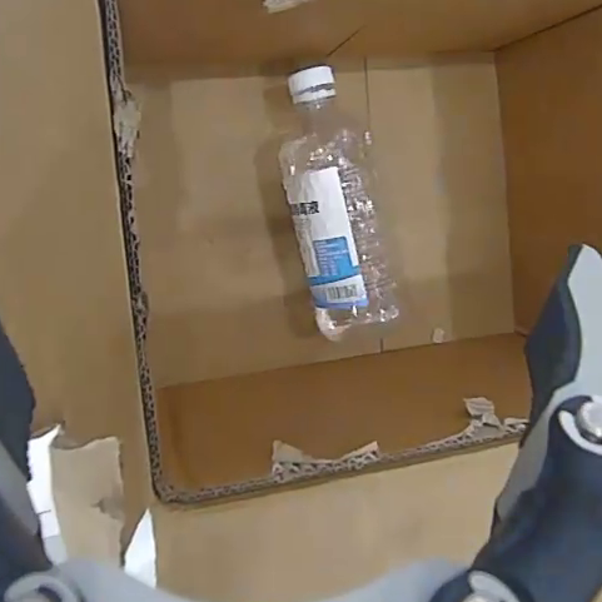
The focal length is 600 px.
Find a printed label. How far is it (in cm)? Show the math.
Position in the image: (317, 203)
Endpoints: (309, 172), (342, 307)
Span in pixels = sqrt((342 - 309)^2 + (307 - 172)^2) = 139 px
Physical span: about 9.0 cm
Distance from the camera = focal length * physical span / span in pixels = 600 * 9.0 / 139 = 38.8 cm
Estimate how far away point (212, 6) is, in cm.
29.2
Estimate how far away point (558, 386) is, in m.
0.095
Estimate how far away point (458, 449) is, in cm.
29.2
